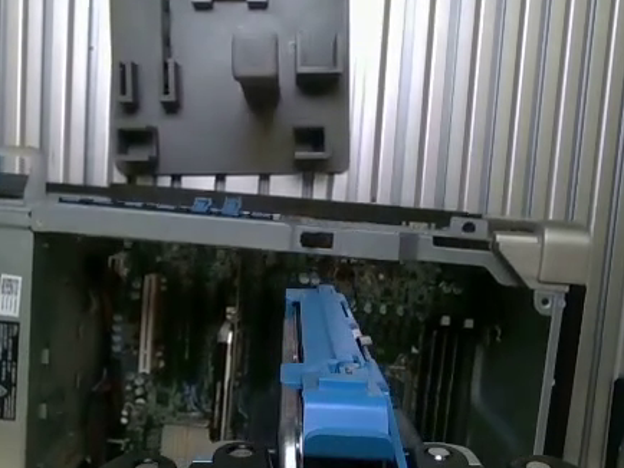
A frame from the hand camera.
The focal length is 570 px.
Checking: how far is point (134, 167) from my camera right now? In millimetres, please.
Around 489 millimetres.
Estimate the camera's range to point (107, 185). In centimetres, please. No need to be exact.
The camera is 50 centimetres from point (107, 185).
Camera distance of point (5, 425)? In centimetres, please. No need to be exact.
Around 34 centimetres.
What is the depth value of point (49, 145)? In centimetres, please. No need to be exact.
It's roughly 50 centimetres from the lens.
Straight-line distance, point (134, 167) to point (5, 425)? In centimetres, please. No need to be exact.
Roughly 23 centimetres in a straight line.
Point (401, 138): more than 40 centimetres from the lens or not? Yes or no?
yes
